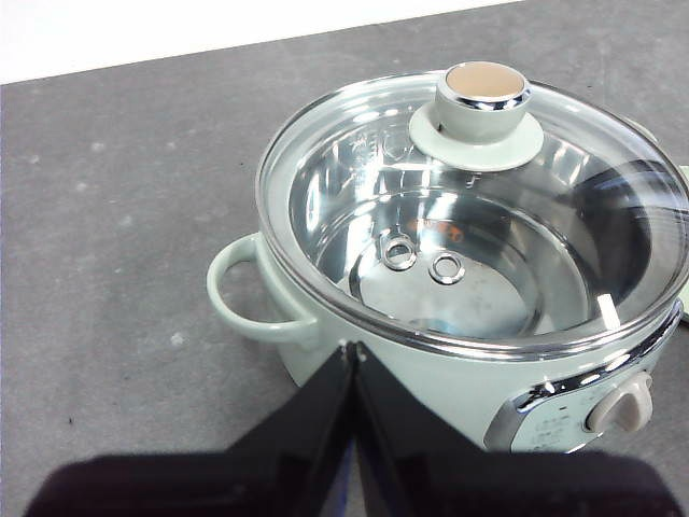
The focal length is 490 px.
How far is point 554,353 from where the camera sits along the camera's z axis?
8.17 inches

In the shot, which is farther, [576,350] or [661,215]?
[661,215]

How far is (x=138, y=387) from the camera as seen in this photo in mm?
344

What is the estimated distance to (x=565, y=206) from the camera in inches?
13.49

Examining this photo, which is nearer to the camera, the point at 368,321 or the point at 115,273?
the point at 368,321

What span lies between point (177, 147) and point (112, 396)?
30.3cm

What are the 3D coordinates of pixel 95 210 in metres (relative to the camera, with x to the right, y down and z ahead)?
(-0.247, -0.047, 0.472)

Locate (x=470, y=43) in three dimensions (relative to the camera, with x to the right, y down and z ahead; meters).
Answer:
(0.176, -0.322, 0.733)

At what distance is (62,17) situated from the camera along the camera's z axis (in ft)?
2.01

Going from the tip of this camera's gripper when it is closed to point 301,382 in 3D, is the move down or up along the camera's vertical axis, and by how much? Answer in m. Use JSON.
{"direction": "down", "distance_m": 0.049}

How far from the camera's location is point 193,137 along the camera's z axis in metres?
0.56

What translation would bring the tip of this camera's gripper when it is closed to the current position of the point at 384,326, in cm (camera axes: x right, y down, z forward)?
(1.4, 0.2, 7.8)

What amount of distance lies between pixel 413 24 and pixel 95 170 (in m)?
0.53

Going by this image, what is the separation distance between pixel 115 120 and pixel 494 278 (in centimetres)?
47.9

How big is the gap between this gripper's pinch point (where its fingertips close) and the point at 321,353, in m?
0.12

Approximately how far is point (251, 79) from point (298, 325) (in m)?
0.51

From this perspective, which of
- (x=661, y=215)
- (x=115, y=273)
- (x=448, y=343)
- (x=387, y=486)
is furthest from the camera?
(x=115, y=273)

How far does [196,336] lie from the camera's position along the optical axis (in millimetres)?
373

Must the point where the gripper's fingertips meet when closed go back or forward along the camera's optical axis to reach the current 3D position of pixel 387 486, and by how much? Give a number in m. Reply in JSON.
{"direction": "back", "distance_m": 0.053}

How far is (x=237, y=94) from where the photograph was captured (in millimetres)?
624

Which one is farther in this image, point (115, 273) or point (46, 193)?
point (46, 193)

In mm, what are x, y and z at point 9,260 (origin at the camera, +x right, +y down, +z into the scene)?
(-299, 1, 427)

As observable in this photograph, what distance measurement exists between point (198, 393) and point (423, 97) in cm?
26.5

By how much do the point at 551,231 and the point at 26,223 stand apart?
1.513ft

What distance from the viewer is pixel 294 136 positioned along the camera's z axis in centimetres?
31.4

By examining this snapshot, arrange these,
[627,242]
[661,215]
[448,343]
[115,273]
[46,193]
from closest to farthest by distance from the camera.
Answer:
[448,343] < [661,215] < [627,242] < [115,273] < [46,193]

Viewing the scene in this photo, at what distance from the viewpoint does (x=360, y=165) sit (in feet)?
1.17
